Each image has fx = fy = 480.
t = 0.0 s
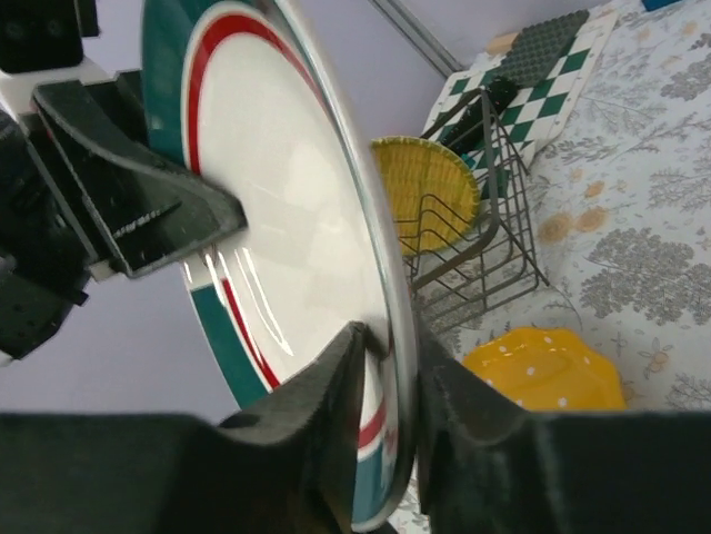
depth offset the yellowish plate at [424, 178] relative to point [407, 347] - 43.9 cm
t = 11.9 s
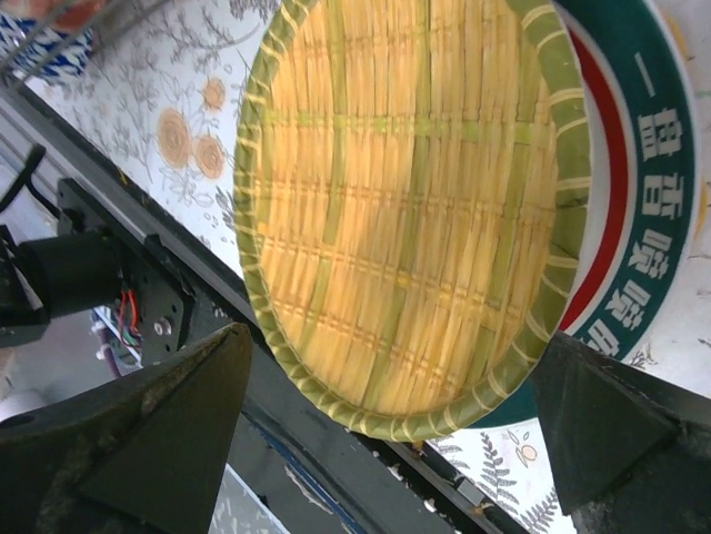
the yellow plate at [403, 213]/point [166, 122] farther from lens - Point [166, 122]
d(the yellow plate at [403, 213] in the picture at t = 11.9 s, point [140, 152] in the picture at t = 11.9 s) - 26.6 cm
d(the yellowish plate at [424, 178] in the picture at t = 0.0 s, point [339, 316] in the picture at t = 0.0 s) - 40.3 cm
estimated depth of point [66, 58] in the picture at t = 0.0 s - 26.8 cm
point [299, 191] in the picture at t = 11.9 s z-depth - 22.3 cm
